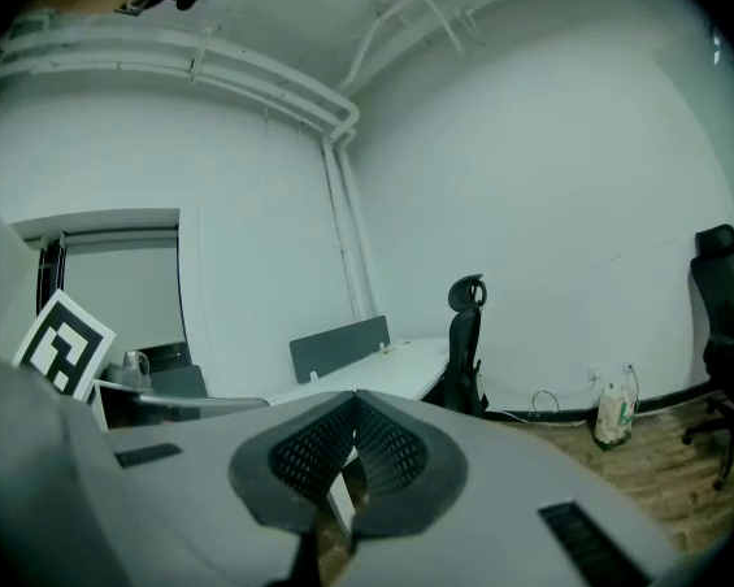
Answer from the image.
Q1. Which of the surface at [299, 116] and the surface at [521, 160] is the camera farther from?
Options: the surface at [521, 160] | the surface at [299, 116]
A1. the surface at [299, 116]

